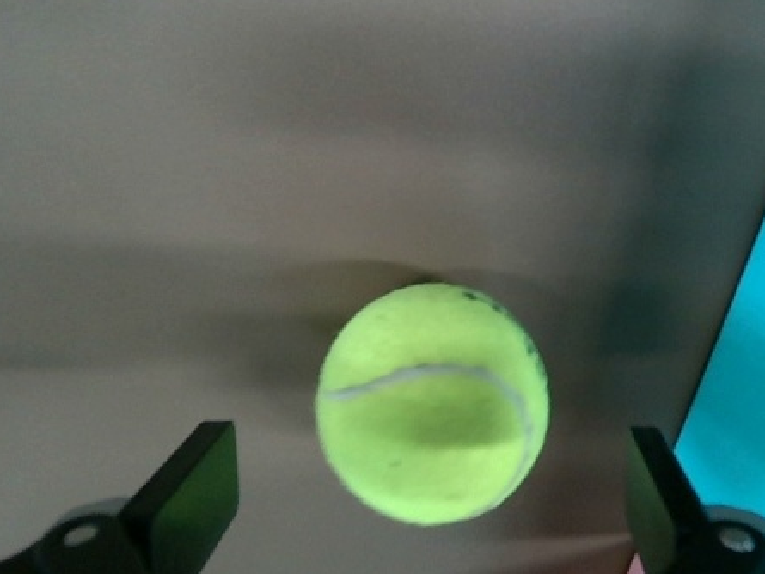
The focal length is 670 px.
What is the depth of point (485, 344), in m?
0.18
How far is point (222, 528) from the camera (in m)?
0.14
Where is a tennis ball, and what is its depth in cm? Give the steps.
Position in the image: (434, 404)
Endpoints: (348, 321), (516, 489)
Span in the image = √((516 - 348)² + (489 - 321)²) = 238 px
Real span ≈ 6.6 cm
Distance = focal length · real span / span in the image = 670 · 6.6 / 238 = 18.6 cm
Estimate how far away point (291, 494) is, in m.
0.23
